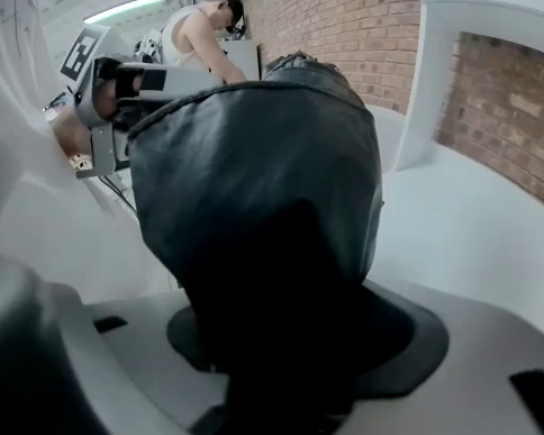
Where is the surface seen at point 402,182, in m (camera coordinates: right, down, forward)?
(0.379, -0.094, 0.401)

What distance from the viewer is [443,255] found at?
9.22 inches

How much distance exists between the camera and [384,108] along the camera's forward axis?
0.591 m

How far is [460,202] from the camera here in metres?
0.299

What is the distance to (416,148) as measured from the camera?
16.57 inches

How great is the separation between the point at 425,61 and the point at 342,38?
726mm

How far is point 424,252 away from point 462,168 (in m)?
0.429

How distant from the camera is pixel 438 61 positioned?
21.2 cm

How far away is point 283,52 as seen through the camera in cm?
114.5

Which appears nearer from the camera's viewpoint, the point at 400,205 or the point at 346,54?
the point at 400,205

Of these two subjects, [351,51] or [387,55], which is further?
[351,51]

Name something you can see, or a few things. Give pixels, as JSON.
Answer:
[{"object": "umbrella", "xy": [261, 188]}]

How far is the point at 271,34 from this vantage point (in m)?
1.175

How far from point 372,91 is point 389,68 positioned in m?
0.154

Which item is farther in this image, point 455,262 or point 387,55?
point 387,55

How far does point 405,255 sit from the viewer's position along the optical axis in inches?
10.27

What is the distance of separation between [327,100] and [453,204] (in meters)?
0.516

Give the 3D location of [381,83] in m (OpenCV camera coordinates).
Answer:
(0.503, -0.633, 0.554)
